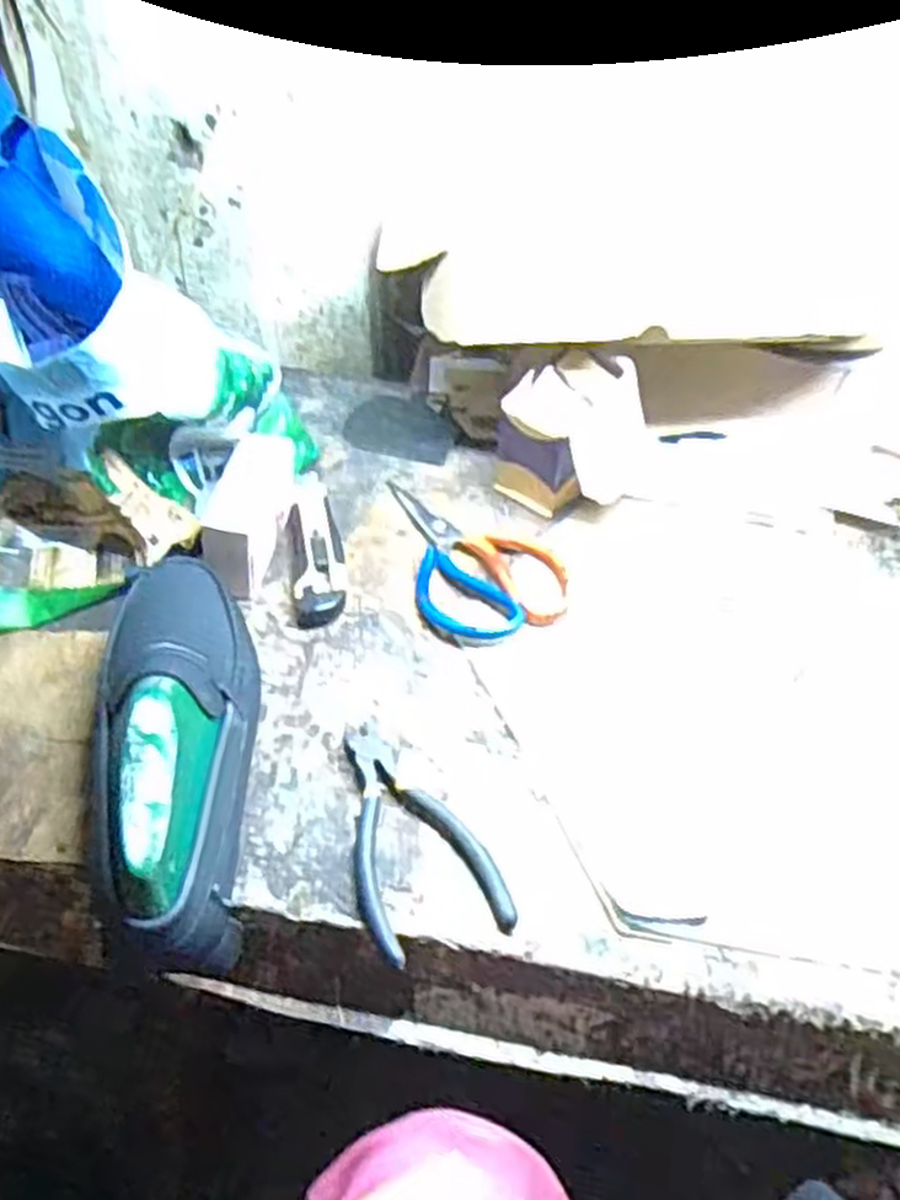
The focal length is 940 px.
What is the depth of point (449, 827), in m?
0.520
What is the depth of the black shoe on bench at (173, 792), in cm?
53.9
